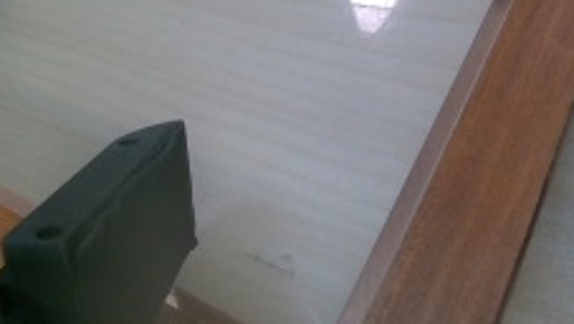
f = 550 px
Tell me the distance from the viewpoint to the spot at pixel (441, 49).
I'd estimate 14.3 cm.
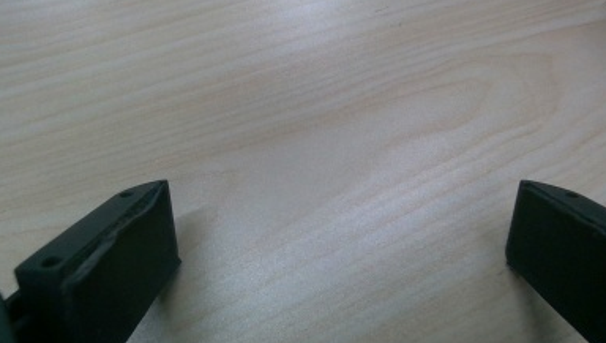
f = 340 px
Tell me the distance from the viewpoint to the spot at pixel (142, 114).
I'd estimate 12.4 cm.
